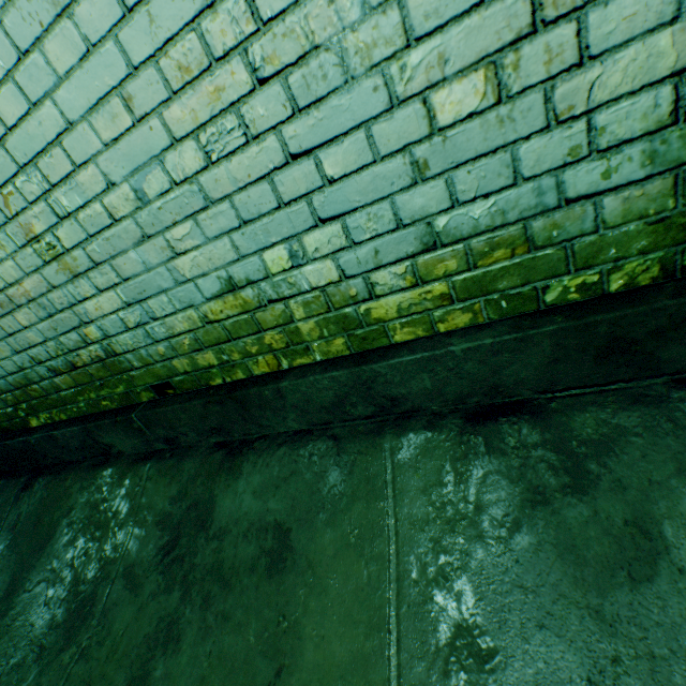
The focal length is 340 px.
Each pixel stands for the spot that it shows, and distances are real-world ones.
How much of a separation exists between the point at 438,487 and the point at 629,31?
1.14m

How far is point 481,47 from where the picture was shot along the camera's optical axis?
743mm

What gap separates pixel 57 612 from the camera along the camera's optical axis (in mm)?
1483

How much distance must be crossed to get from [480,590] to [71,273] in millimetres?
1805

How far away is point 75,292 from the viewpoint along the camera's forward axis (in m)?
1.46

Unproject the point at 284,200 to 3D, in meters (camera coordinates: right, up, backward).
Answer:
(-0.18, 0.43, -1.03)

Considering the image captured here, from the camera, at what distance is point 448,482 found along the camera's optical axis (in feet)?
3.34

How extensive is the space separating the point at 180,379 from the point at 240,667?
3.56ft

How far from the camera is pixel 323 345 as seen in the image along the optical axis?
1290mm

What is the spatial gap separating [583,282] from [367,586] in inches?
41.4

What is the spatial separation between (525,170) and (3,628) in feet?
8.95

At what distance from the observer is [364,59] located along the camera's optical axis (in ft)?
2.63

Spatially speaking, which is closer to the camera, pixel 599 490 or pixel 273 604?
pixel 599 490

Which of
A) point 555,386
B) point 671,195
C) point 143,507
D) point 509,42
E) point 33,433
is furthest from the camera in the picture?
point 33,433

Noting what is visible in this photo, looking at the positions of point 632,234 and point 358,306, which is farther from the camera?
point 358,306

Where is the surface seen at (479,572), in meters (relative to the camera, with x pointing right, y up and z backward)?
(0.35, -0.59, -0.88)

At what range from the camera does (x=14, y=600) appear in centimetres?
165

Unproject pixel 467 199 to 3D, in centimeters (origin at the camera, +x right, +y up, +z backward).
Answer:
(33, 38, -91)

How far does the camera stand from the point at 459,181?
0.89m

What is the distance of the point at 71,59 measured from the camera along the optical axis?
96cm

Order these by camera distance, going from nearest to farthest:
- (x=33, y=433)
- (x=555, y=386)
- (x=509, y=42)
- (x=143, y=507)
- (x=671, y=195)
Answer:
(x=509, y=42), (x=671, y=195), (x=555, y=386), (x=143, y=507), (x=33, y=433)

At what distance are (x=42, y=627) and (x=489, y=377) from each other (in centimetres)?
210

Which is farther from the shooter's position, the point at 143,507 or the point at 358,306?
the point at 143,507
